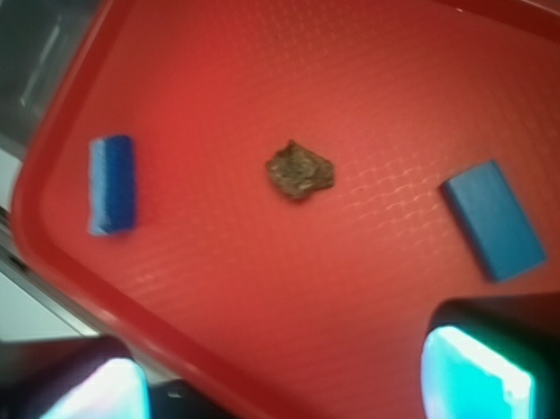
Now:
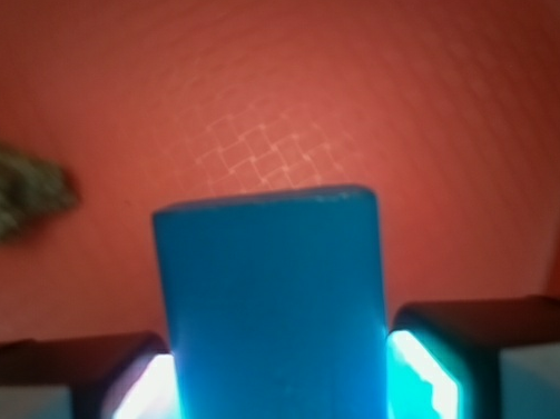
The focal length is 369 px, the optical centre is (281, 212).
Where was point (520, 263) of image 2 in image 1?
out of view
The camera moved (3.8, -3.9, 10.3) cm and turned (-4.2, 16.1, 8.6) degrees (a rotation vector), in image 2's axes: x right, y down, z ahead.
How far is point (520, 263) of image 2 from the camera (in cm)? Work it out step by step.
Same point in image 1: out of view, so can't triangulate
Depth: about 14.0 cm
